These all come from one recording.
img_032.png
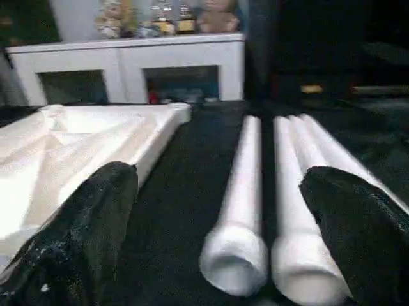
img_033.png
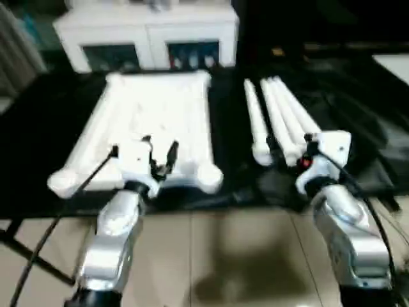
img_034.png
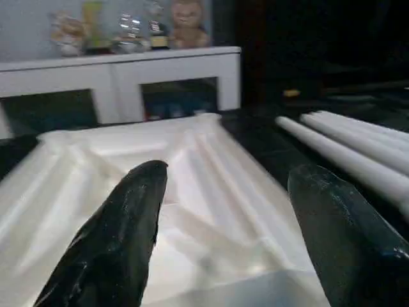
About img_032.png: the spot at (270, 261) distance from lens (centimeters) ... 22.6
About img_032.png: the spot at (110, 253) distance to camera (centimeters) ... 7.5
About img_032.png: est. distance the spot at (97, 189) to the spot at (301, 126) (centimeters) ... 41.7
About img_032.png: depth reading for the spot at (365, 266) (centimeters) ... 7.0
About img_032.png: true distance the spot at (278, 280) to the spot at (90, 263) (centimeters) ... 17.7
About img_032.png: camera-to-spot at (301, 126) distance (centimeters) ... 43.5
